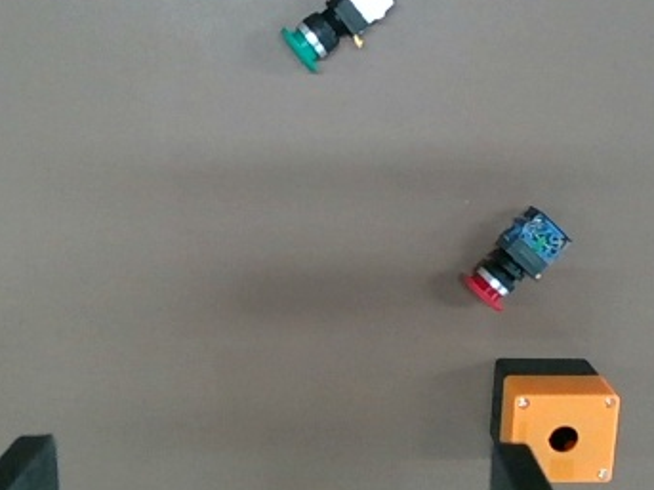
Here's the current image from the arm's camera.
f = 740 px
The point at (490, 79) is how far from the camera? Measure in cm. A rough figure will do. Answer in JSON.

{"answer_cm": 54}

the depth at the point at (187, 58)? Measure in cm. A rough figure will do. Answer in JSON.

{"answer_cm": 53}

What depth does the camera see the point at (71, 122) at? Measure in cm. A rough figure will do. Answer in JSON.

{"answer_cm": 54}

